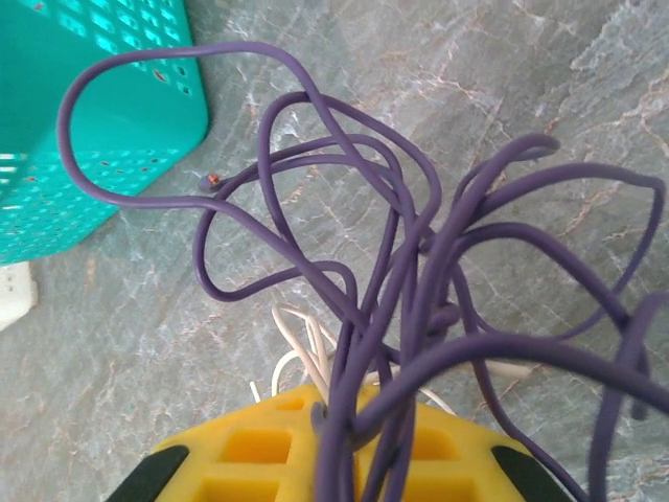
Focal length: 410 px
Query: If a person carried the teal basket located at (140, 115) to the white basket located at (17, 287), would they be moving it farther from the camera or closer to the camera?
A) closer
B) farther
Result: B) farther
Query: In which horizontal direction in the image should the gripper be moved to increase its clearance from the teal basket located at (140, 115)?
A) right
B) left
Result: A) right
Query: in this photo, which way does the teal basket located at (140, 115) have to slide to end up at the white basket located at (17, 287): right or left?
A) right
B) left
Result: B) left
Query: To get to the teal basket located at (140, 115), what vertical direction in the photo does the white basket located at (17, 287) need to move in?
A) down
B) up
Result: B) up
